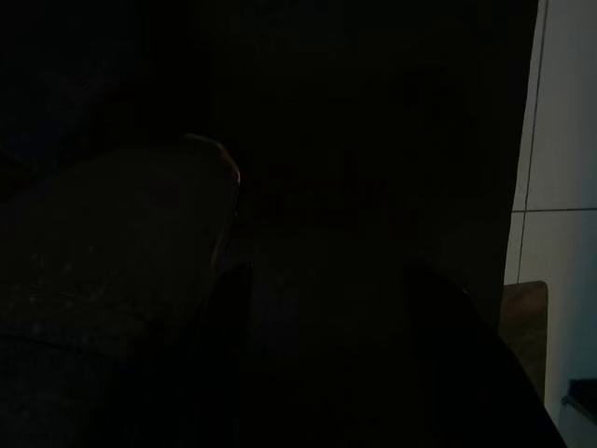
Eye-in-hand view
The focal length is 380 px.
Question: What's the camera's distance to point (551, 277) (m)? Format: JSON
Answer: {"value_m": 1.017}

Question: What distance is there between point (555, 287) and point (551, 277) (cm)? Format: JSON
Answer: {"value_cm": 3.5}

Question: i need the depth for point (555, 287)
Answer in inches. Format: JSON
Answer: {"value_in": 40.4}

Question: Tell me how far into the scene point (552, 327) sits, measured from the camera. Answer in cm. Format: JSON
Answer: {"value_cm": 103.6}

